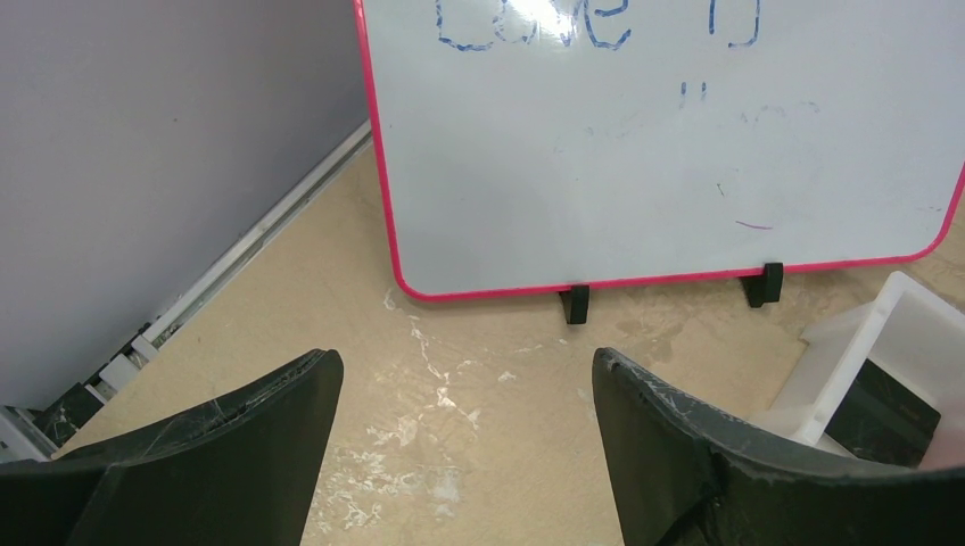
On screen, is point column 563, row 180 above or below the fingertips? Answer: Point column 563, row 180 appears above the fingertips in the frame.
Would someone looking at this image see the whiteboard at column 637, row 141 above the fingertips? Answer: Yes.
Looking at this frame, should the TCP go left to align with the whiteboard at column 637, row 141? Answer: no
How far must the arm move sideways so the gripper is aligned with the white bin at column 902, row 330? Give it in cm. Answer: 30.4 cm to the right, roughly.
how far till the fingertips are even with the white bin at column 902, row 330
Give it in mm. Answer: Approx. 124 mm.
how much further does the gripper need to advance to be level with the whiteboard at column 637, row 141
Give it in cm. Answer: Around 20.4 cm to go.
